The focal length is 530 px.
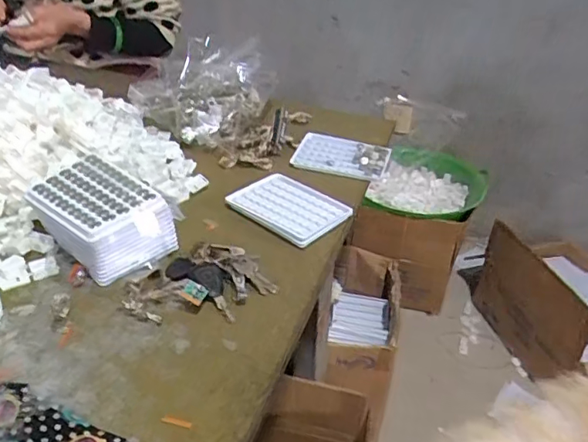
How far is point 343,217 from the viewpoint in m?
0.620

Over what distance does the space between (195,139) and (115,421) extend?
1.510ft

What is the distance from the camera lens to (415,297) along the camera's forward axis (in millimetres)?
1442

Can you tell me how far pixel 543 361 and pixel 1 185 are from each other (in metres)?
1.189

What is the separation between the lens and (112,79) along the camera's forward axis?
0.865 m

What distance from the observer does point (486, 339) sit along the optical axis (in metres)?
1.397

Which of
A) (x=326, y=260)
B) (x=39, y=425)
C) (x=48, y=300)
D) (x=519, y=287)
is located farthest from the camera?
(x=519, y=287)

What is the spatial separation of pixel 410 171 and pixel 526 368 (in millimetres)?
596

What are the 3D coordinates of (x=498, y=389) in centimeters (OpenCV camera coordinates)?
(50.6, 41.6, 130.5)

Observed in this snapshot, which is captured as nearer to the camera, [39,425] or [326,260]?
[39,425]

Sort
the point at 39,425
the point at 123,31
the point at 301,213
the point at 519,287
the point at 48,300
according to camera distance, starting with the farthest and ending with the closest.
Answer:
the point at 519,287
the point at 123,31
the point at 301,213
the point at 48,300
the point at 39,425

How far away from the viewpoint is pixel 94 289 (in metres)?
0.524

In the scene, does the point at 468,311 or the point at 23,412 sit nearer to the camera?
the point at 23,412

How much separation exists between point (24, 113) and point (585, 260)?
1506 mm

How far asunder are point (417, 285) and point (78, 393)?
1111mm

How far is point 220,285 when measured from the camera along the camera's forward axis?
0.520 m

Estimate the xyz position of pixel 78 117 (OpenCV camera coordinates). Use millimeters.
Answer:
(-299, -144, 734)

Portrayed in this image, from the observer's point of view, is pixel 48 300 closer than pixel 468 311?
Yes

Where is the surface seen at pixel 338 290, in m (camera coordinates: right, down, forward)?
(0.102, 0.159, 1.214)

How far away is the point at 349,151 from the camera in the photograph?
76.2 cm

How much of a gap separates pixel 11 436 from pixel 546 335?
3.693 ft

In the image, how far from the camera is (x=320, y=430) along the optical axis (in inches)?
37.82

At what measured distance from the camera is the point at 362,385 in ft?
3.285
